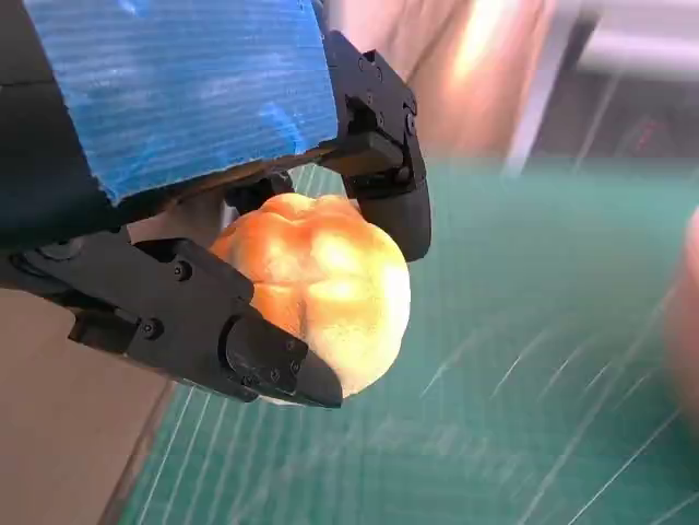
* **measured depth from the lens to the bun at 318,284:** 12 centimetres
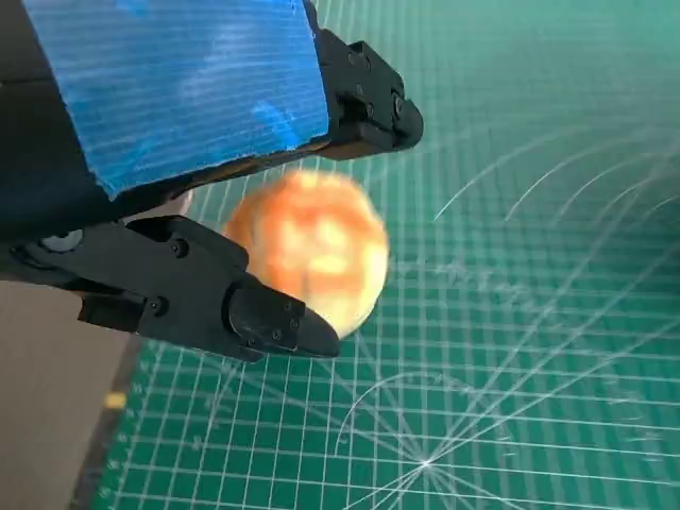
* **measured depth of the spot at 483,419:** 16 centimetres
